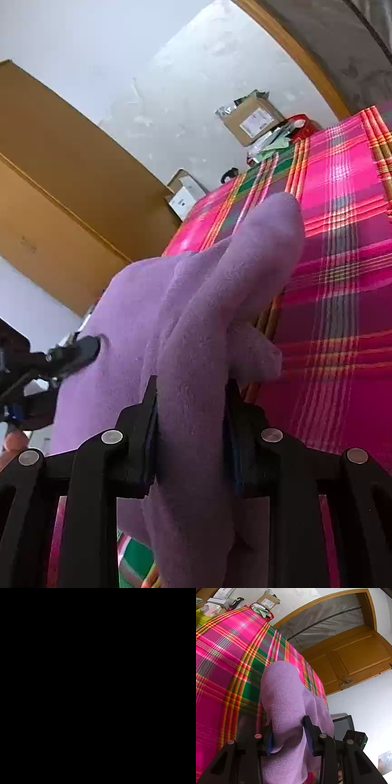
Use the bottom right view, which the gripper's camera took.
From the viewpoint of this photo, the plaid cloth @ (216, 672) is 12 centimeters away.
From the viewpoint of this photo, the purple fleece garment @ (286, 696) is 11 centimeters away.
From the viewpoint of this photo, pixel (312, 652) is 152 centimeters away.
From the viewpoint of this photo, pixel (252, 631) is 25 centimeters away.
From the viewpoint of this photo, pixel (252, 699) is 17 centimeters away.
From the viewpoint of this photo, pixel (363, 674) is 85 centimeters away.
